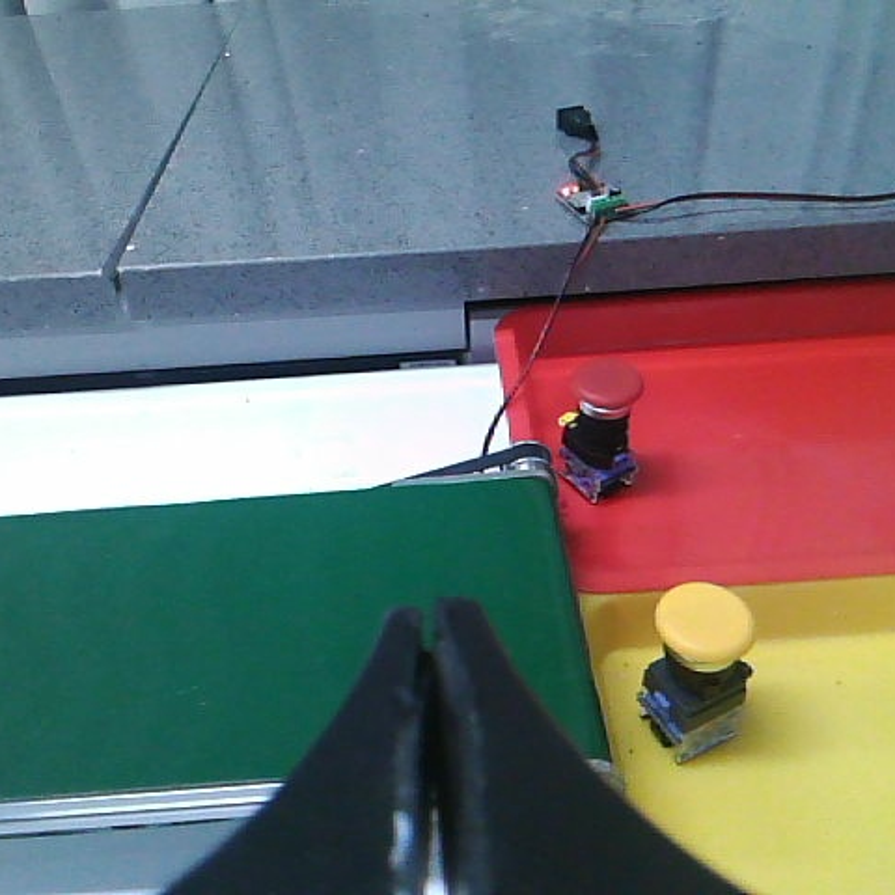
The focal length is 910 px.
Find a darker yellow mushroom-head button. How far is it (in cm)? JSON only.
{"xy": [703, 623], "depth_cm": 35.9}
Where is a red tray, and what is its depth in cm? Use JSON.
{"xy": [828, 429], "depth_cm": 55.3}
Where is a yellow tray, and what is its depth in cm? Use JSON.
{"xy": [869, 774], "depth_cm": 38.3}
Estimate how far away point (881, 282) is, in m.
0.599
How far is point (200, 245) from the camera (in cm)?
59.4
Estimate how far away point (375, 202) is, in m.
0.629
